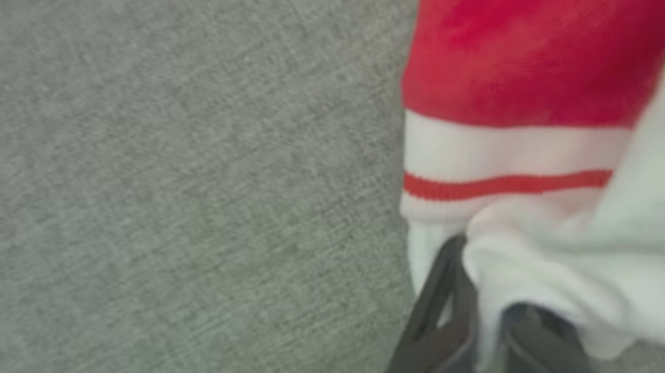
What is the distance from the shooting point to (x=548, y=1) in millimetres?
87

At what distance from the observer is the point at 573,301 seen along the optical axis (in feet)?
0.257

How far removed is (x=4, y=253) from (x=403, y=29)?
0.296 feet

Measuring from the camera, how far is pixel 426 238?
0.099 metres

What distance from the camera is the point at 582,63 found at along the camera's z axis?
0.282 ft

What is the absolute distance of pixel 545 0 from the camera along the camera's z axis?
87mm

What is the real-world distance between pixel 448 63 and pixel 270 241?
0.152 ft

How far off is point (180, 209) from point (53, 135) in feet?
0.096

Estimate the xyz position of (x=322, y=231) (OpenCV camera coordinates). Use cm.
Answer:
(-0.1, 0.8, 10.7)

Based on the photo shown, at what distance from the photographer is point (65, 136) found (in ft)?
0.400

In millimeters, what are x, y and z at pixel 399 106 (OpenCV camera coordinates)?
(12, -14, 102)

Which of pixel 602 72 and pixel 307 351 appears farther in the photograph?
pixel 307 351

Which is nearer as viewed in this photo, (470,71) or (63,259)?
(470,71)

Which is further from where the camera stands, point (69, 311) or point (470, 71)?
point (69, 311)

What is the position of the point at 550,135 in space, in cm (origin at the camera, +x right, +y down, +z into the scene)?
(3.6, -0.9, 9.1)

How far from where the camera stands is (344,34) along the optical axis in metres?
0.104

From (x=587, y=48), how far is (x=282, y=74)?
5.4 cm

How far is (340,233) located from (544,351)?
45mm

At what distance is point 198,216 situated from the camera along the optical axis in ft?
0.374

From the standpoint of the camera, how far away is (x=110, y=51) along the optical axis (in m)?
0.119

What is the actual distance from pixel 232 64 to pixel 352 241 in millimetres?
39
